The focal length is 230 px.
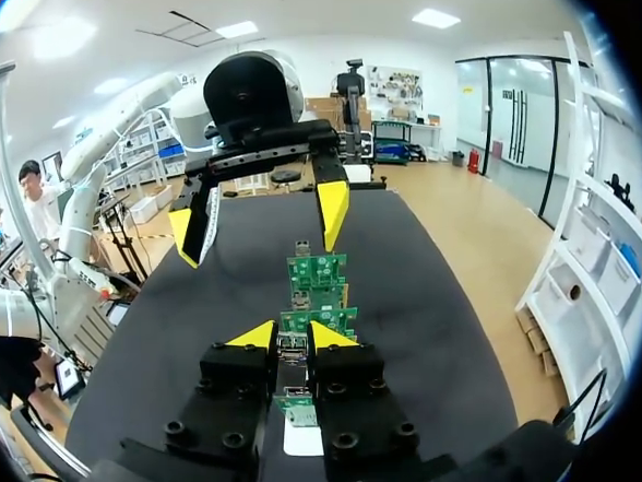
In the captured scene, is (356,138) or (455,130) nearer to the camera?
(356,138)

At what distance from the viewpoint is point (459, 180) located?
9.855 feet

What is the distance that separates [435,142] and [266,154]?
15.384ft

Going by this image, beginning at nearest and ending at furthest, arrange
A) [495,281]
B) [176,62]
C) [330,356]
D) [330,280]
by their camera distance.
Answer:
1. [330,356]
2. [330,280]
3. [495,281]
4. [176,62]

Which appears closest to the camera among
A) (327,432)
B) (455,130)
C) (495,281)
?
(327,432)

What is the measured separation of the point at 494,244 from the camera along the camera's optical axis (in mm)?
1692

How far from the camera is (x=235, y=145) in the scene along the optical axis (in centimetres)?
18.1

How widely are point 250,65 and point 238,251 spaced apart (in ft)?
1.441

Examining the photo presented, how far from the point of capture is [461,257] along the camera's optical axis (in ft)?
5.212

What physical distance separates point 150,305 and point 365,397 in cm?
47.2

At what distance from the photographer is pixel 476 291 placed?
128.7cm

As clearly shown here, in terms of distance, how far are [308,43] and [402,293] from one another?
13.755 ft

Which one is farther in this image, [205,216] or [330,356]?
[205,216]

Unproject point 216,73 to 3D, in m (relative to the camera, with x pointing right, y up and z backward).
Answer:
(-0.074, 0.125, -0.125)

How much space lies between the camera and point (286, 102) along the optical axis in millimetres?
160

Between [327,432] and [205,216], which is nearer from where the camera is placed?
[327,432]

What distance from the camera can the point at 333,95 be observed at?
3183mm

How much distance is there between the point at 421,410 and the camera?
213mm

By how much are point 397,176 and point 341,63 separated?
7.174 ft

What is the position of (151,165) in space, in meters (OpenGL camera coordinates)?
(-3.353, 1.529, -3.511)

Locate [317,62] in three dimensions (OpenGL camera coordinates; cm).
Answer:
(1.0, 298.7, -302.8)

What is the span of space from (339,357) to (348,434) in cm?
3.2

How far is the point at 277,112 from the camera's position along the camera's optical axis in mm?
166
